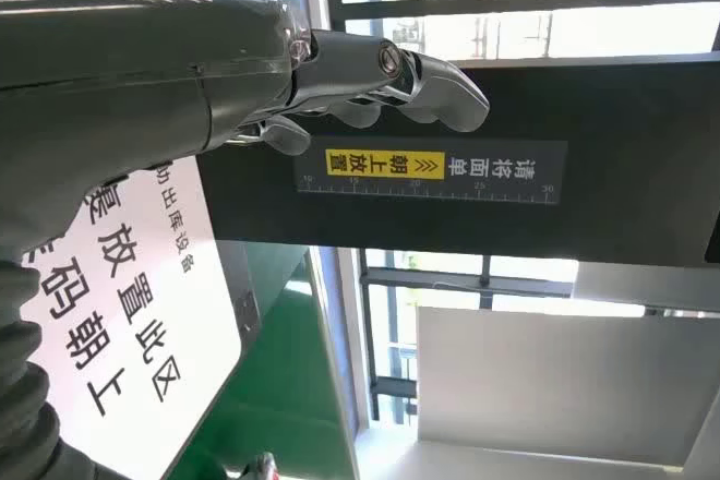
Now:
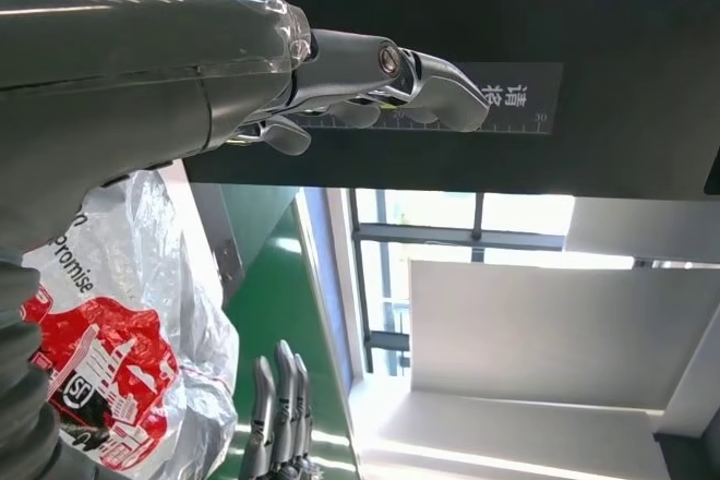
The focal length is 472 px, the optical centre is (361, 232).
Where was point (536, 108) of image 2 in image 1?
[543, 181]
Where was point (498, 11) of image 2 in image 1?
[507, 95]
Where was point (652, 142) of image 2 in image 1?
[654, 213]
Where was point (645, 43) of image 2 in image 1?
[643, 126]
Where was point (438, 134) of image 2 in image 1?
[451, 202]
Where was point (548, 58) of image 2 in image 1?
[554, 137]
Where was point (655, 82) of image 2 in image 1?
[653, 160]
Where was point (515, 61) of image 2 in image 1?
[523, 139]
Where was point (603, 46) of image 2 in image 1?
[605, 127]
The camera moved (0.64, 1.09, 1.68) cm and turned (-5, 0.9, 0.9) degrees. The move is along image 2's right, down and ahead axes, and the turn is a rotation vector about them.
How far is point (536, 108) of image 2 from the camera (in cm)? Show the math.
In image 1: (543, 181)
Lens distortion: small
With the camera's turn undone = (543, 181) rotated by (5, -0.9, -0.9) degrees = (536, 136)
Disparity in y = 136 - 108 = 28 px
Pixels from centre = 136 - 232 = -96 px
Depth = (focal length * move down - pixels from centre * move ahead) / disparity = (472 * 1.09 - (-96) * 1.68) / 28 = (514.48 - (-161.28)) / 28 = 675.76 / 28 = 24.1 cm
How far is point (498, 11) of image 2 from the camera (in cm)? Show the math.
In image 1: (507, 95)
Lens distortion: small
With the camera's turn undone = (507, 95) rotated by (5, -0.9, -0.9) degrees = (501, 48)
Disparity in y = 48 - 11 = 37 px
Pixels from centre = 48 - 232 = -184 px
Depth = (focal length * move down - pixels from centre * move ahead) / disparity = (472 * 1.09 - (-184) * 1.68) / 37 = (514.48 - (-309.12)) / 37 = 823.6 / 37 = 22.3 cm
